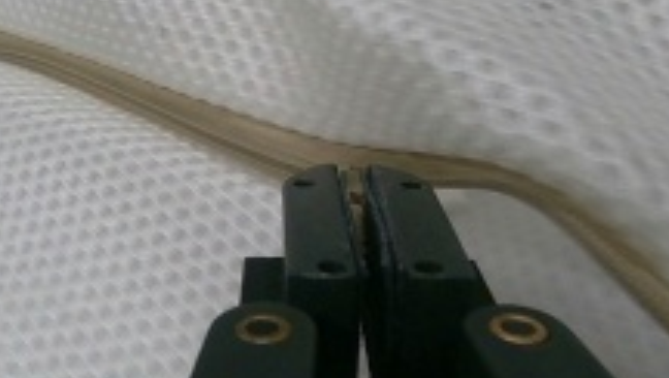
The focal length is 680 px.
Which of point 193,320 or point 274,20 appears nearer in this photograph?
point 193,320

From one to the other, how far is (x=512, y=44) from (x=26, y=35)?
0.127 m

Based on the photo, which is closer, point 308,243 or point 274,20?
point 308,243

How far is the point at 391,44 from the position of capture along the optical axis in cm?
12.2

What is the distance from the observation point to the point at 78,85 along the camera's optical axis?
0.168 m

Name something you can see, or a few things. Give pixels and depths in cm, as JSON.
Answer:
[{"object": "bag", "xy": [645, 13], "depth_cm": 10.9}, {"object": "zipper", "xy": [103, 82], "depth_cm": 16.4}]

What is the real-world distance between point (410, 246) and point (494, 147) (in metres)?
0.038

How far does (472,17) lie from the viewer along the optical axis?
5.08 inches

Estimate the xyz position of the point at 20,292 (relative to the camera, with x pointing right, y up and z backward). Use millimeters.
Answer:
(-59, -20, -123)

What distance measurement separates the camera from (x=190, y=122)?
14.4 centimetres

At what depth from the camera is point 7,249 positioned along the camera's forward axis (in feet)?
0.420

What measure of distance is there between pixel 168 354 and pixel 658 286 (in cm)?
7.6

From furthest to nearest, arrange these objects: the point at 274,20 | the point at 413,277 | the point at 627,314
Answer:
the point at 274,20
the point at 627,314
the point at 413,277

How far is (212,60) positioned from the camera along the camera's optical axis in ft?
0.493

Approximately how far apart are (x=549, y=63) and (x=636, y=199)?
0.027m

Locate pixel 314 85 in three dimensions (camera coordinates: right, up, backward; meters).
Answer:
(-0.004, 0.020, -0.127)

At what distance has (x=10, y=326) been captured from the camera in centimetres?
11.9

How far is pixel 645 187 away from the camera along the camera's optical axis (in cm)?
9.9
